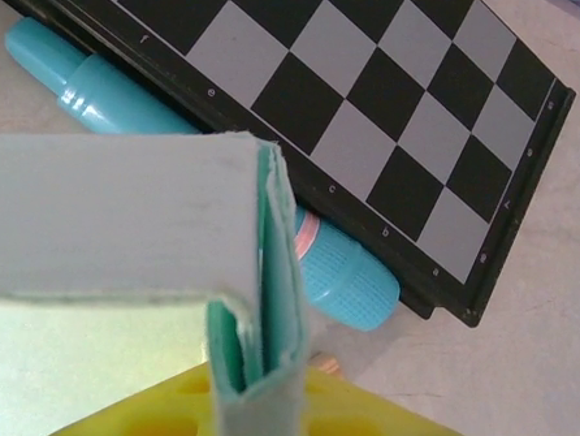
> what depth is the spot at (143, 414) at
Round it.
7 cm.
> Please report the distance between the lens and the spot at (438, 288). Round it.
29 cm.
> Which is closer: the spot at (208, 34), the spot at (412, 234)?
The spot at (208, 34).
